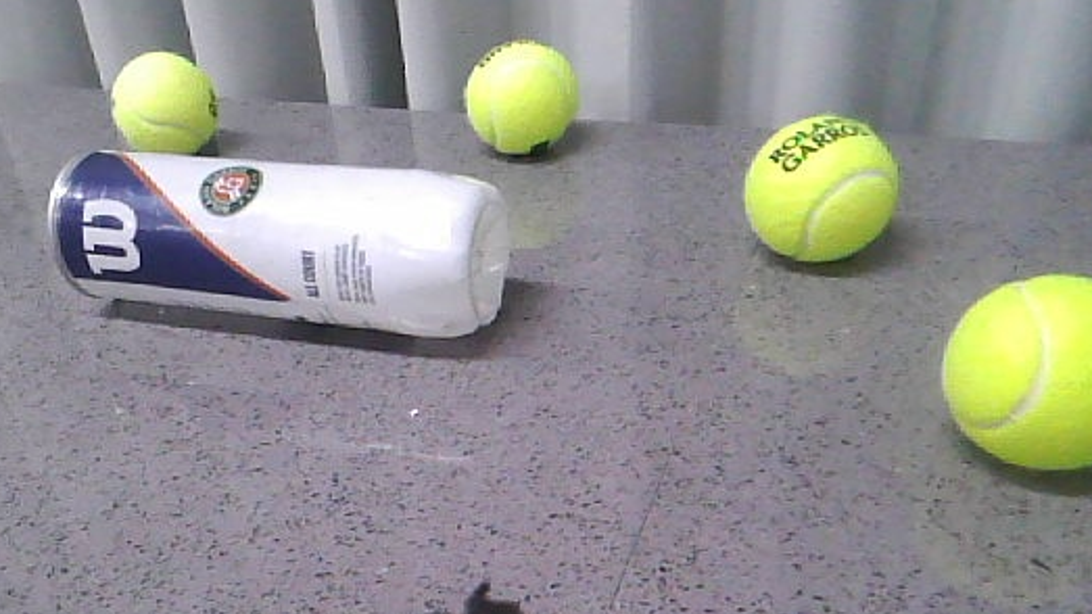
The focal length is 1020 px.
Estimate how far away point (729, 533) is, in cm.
33.5
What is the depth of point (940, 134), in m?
0.598
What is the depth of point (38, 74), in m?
0.854
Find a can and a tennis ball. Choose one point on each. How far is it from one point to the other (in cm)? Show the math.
Can: pixel (385, 249), depth ≈ 40.9 cm
Tennis ball: pixel (1034, 353), depth ≈ 32.0 cm
Gap across the image ≈ 21.4 cm
Depth gap = 40.9 - 32.0 = 8.9 cm
Total distance = sqrt(gap across the image^2 + depth gap^2) = sqrt(21.4^2 + 8.9^2) = 23.2 cm
